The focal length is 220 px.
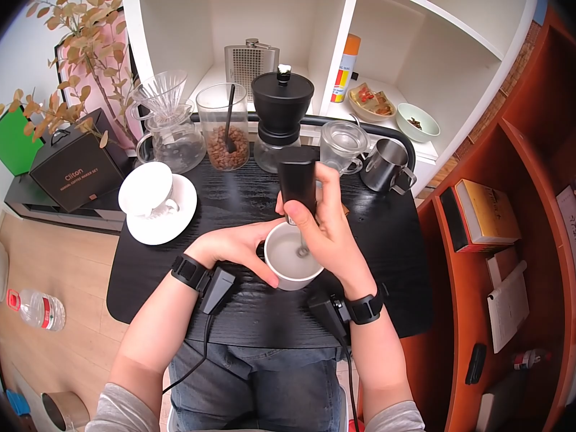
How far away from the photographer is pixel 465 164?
16.76 inches

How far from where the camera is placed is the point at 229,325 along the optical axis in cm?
28.8

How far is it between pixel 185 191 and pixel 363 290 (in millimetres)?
329

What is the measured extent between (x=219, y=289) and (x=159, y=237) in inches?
5.83

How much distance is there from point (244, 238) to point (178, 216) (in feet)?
0.49

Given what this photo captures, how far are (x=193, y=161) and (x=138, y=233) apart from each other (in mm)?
186

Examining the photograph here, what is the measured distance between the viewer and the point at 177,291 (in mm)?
249

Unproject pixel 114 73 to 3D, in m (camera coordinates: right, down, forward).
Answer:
(-0.531, -0.437, 0.409)

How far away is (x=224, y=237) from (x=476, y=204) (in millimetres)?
585

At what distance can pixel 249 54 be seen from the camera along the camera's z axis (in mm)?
379

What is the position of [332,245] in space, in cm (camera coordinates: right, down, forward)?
(4.4, 3.0, 21.9)

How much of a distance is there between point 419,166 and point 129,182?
670mm

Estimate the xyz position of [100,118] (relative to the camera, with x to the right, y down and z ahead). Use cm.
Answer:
(-67.9, -35.6, 52.7)

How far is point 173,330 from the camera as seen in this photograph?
23.4 centimetres

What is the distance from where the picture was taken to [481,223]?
1.265ft

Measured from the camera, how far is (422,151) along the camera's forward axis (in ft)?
1.61

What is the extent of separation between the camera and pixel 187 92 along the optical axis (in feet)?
1.58

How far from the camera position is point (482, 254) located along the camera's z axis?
0.46m
